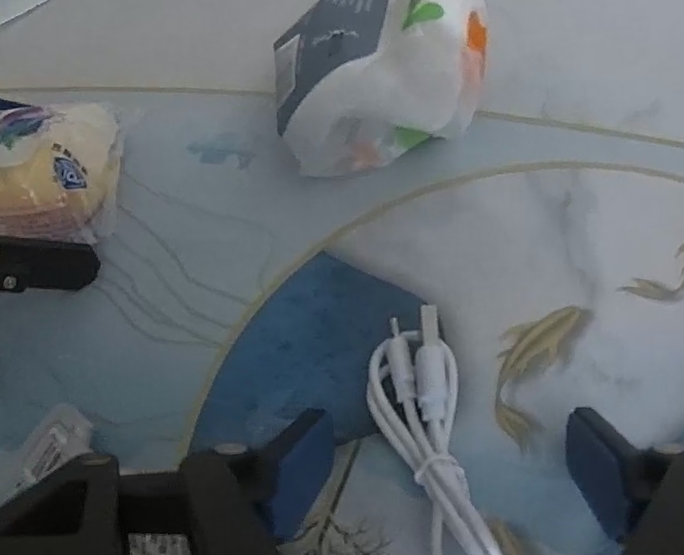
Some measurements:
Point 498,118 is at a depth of 244 millimeters.
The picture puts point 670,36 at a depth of 269 millimeters.
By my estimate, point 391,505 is 158 millimeters from the camera.
